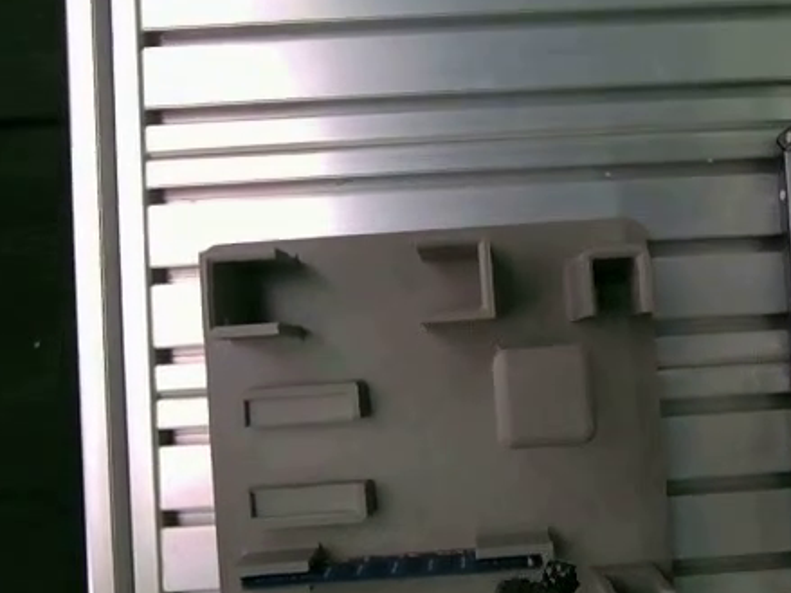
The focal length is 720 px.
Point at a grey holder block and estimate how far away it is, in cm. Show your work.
Location: (608, 276)
Edge pixels: (567, 285), (651, 278)
Apparent span = √((651 - 567)² + (285 - 278)²) = 84 px
Real span ≈ 3.9 cm
Depth = focal length · real span / apparent span = 720 · 3.9 / 84 = 33.4 cm
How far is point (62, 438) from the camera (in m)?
1.127
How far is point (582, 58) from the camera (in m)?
0.357
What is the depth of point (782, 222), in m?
0.356
